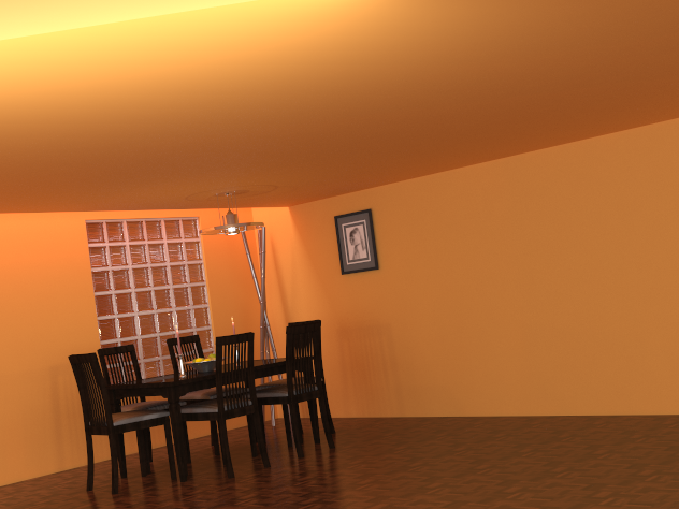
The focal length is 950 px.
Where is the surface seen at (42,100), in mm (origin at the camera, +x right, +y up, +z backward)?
(-994, 517, -3149)

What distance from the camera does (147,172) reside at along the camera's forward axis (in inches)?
195

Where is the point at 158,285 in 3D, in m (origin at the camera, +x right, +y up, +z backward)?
(-1.37, -0.23, -7.16)

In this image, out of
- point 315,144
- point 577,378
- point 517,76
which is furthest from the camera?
point 577,378

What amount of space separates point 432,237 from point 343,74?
3.51 meters

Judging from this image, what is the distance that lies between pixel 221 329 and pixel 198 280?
0.44 metres

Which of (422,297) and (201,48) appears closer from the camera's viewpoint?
(201,48)

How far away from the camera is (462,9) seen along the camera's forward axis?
281 cm

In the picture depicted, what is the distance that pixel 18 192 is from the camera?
16.6 feet

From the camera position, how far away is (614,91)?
178 inches

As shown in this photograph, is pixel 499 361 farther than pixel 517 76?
Yes

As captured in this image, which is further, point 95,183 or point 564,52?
point 95,183

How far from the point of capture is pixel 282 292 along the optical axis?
7.81 metres

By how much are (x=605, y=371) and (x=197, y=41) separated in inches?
161

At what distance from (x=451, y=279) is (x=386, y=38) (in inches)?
152

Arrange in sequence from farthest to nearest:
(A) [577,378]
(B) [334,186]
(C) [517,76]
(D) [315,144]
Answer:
(B) [334,186]
(A) [577,378]
(D) [315,144]
(C) [517,76]

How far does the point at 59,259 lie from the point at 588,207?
3.53m

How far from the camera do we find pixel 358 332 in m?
7.30

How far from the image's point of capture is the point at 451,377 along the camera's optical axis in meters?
6.76

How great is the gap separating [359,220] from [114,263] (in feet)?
6.08

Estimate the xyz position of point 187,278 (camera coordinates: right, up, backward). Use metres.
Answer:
(-1.19, -0.19, -7.38)

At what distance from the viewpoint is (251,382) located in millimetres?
5539

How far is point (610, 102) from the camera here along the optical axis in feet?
15.7
